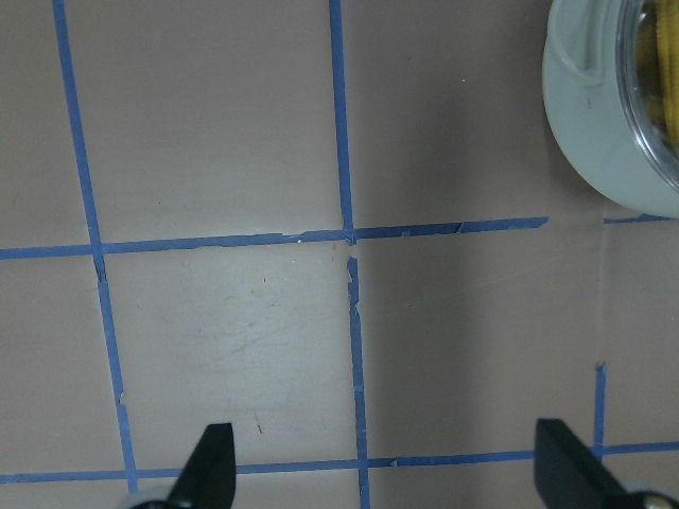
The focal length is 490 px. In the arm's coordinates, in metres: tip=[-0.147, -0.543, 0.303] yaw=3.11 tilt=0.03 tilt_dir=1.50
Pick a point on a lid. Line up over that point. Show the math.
Lid: pixel (649, 21)
Where the gripper would land: (358, 269)
Error right in the image ≈ 0.218 m
Error up in the image ≈ 0.197 m
Image right, in the arm's axes = (cos(yaw), sin(yaw)) = (cos(3.11), sin(3.11)) = (-1.000, 0.032)
Image up, in the arm's axes = (-sin(yaw), cos(yaw)) = (-0.032, -1.000)
Move = error right × image right + error up × image up = 0.218 × (-1.000, 0.032) + 0.197 × (-0.032, -1.000) = (-0.224, -0.190) m
Target = tip + move = (-0.147, -0.543) + (-0.224, -0.190) = (-0.371, -0.733) m
Length of the move = √((-0.224)² + (-0.190)²) = 0.294 m
Lined up before the move (within 0.02 m)? 0.294 ≥ 0.02, so no
